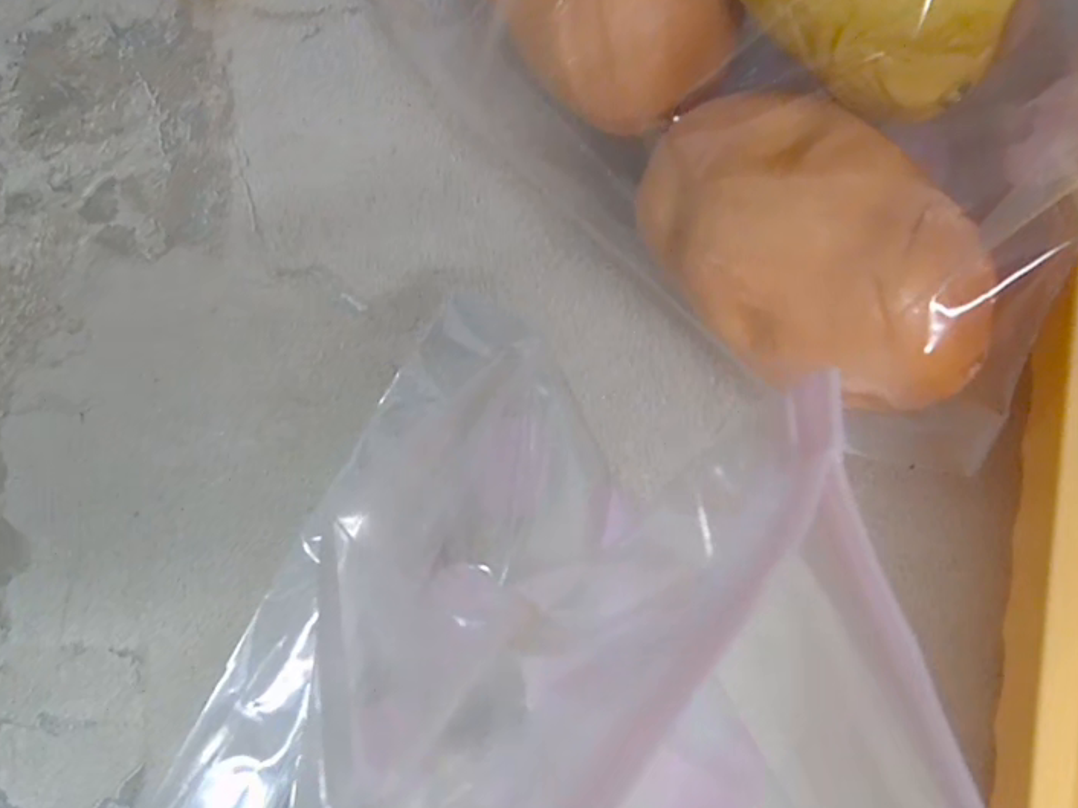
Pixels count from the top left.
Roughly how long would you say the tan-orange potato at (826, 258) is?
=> Approximately 90 mm.
